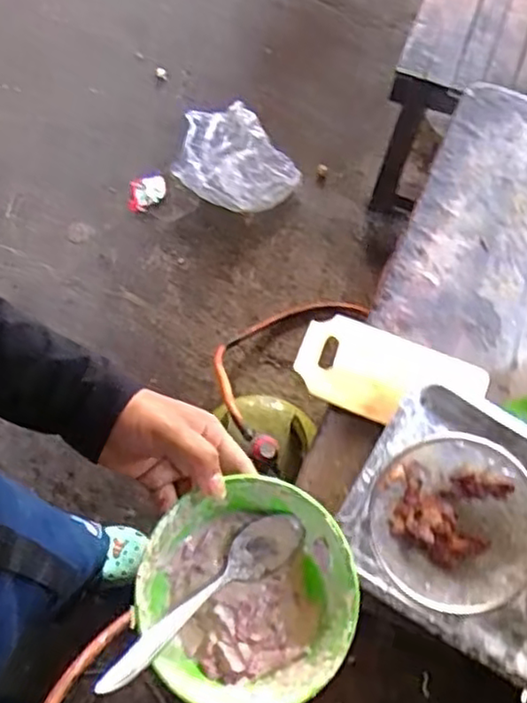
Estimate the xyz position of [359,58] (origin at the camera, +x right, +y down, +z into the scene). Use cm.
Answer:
(25.2, -77.2, 176.4)

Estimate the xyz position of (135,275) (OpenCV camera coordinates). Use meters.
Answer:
(-0.289, -0.173, 1.540)

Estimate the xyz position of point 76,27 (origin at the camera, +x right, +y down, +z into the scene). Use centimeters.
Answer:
(-48.6, -84.4, 176.0)

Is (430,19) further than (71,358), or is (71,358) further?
(430,19)

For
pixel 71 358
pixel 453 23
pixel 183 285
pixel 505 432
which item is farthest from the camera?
pixel 183 285

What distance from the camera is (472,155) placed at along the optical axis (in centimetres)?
99.2

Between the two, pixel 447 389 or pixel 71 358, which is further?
pixel 447 389

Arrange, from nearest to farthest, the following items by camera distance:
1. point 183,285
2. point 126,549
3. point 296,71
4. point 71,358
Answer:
1. point 71,358
2. point 126,549
3. point 183,285
4. point 296,71

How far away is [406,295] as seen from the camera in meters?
0.909

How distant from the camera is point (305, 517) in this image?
0.489 metres

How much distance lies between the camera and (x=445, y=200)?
37.97 inches

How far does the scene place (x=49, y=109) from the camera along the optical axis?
168.5 cm

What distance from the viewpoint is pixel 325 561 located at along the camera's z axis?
48.9cm

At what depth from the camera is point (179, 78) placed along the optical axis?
1667 mm

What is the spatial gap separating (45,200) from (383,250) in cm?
79.2

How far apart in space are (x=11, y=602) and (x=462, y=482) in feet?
1.641

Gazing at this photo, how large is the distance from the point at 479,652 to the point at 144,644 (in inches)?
18.17

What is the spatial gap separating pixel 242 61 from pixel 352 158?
1.238 feet

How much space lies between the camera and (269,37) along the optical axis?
1705mm

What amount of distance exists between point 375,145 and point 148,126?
55.1 centimetres

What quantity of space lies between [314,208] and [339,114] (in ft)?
0.879

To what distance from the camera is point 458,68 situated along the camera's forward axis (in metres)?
1.203

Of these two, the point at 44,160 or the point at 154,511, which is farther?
the point at 44,160
